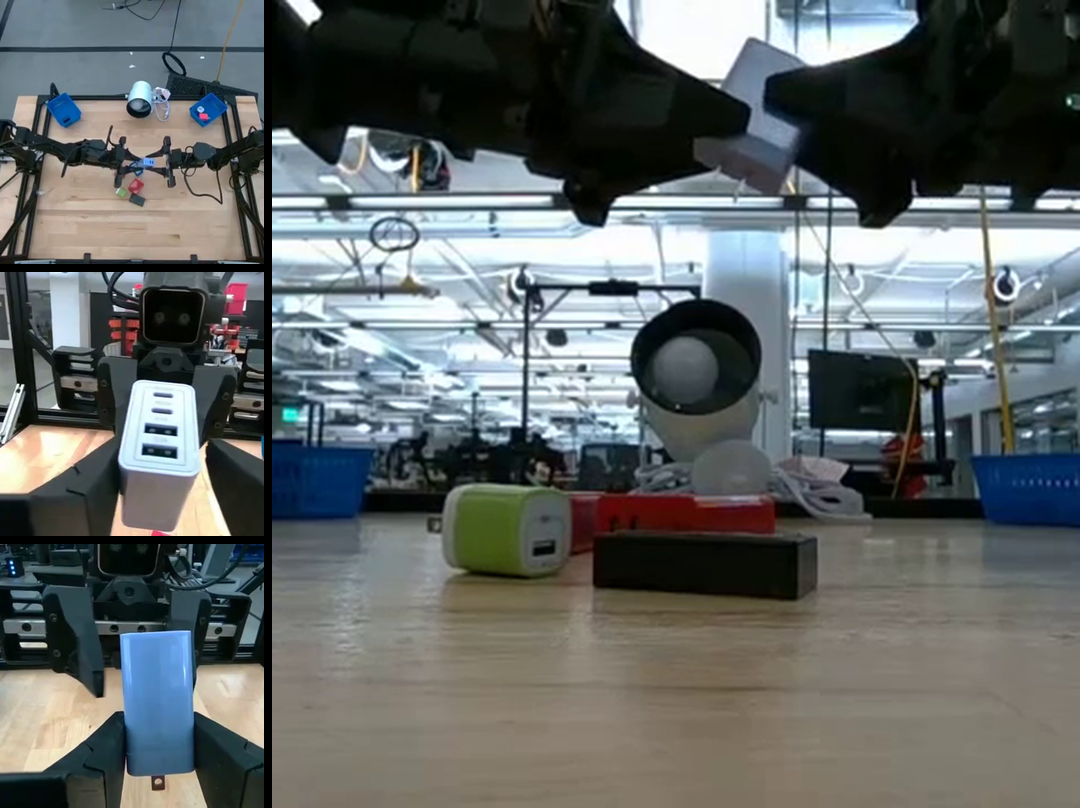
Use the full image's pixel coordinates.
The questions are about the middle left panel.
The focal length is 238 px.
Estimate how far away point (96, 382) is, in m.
0.19
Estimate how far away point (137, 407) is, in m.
0.10
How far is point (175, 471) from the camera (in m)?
0.08
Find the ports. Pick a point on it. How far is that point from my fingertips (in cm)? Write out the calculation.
Where the fingertips would meet: pixel (163, 445), depth ≈ 10.9 cm
Ports: pixel (160, 430), depth ≈ 9.6 cm
Forward = object depth - fingertip depth = 9.6 - 10.9 = -1.3 cm
Right of the fingertips ≈ -0.3 cm
Down from the fingertips ≈ -0.8 cm
Straight-line distance = sqrt(forward^2 + right^2 + down^2) = sqrt((-1.3)^2 + (-0.3)^2 + (-0.8)^2) = 1.6 cm
